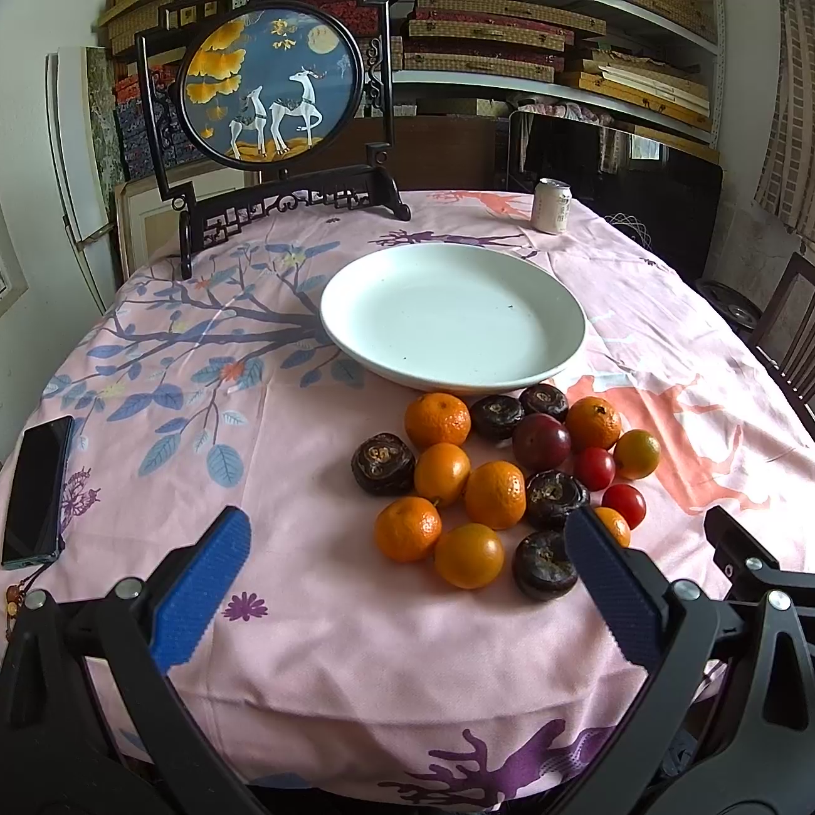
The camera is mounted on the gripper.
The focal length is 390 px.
[request] Does the smooth orange fruit at pixel (407,527) come in wider than 50 millimeters?
[reply] no
[request] Would a robot that picked up the round white ceramic plate at pixel (452,318) and carried it to the smooth orange fruit at pixel (407,527) need to move it farther from the camera or closer to the camera?
[reply] closer
[request] Using the round white ceramic plate at pixel (452,318) as the anchor, which vertical direction in the image is the smooth orange fruit at pixel (407,527)? Answer up or down.
[reply] down
